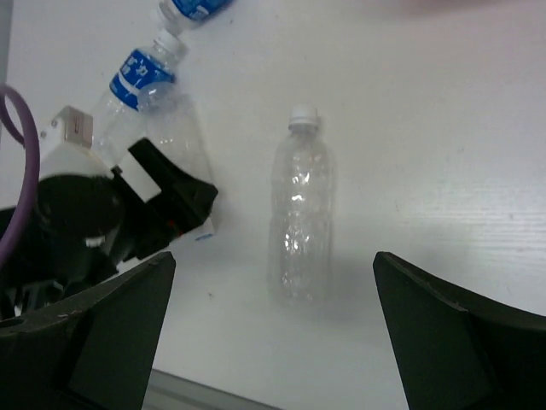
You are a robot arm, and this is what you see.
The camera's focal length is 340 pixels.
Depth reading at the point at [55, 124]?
Somewhere near 0.294 metres.
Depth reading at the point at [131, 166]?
Somewhere near 0.311 metres.
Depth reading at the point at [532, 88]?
Somewhere near 0.304 metres.
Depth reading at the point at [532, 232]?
Somewhere near 0.296 metres.
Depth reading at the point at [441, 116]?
Somewhere near 0.336 metres.
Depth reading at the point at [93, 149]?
Somewhere near 0.567 metres.
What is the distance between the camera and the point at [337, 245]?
Looks like 0.371 metres.
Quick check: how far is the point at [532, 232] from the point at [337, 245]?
~0.179 metres
